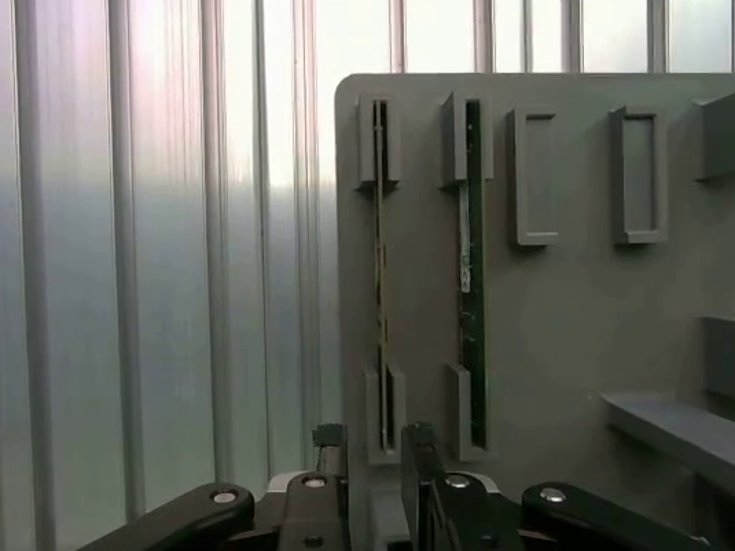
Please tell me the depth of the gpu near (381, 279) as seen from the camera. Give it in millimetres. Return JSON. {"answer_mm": 213}
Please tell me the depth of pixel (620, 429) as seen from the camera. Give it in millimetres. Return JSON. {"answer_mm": 241}
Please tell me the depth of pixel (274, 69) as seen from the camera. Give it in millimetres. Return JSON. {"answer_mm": 235}
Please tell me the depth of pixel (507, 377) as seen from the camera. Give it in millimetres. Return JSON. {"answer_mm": 236}
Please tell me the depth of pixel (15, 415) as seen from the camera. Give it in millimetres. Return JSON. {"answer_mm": 230}
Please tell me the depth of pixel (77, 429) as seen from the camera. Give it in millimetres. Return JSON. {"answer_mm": 232}
